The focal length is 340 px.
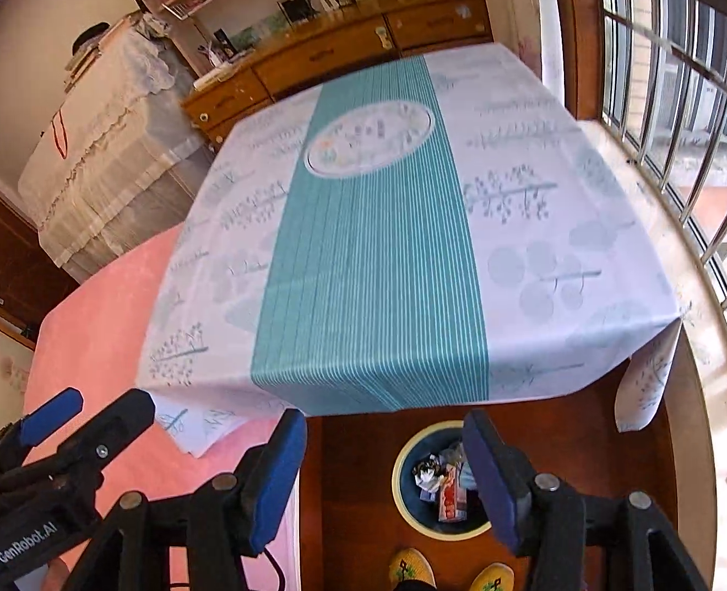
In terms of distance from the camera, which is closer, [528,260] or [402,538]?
[528,260]

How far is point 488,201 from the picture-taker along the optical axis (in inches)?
12.55

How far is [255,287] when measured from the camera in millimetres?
378

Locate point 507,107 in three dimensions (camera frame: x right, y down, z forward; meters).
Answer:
(0.197, -0.273, 0.393)

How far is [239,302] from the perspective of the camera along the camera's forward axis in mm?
376

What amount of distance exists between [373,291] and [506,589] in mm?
778

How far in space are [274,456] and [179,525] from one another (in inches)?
1.41

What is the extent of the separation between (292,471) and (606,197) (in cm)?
36.1

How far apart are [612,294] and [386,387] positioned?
223 millimetres

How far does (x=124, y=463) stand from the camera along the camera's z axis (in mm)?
503

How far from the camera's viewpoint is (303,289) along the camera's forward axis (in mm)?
347

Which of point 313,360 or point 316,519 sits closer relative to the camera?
point 313,360

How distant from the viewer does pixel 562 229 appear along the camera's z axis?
27.3 centimetres

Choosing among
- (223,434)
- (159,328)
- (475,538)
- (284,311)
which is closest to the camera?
(284,311)

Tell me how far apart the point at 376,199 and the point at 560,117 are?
0.281 m

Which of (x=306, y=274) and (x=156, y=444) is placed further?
(x=156, y=444)

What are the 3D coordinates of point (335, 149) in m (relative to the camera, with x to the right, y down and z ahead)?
(-0.043, -0.219, 0.470)

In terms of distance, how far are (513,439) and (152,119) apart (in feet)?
5.482

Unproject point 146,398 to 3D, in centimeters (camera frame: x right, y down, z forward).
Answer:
(-9.6, 4.2, 12.0)

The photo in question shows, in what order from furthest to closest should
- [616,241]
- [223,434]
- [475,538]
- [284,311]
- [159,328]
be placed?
[475,538] > [223,434] > [159,328] > [284,311] > [616,241]

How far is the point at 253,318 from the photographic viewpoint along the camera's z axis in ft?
1.164

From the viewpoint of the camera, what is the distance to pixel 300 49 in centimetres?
91.3

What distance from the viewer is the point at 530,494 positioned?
6.3cm
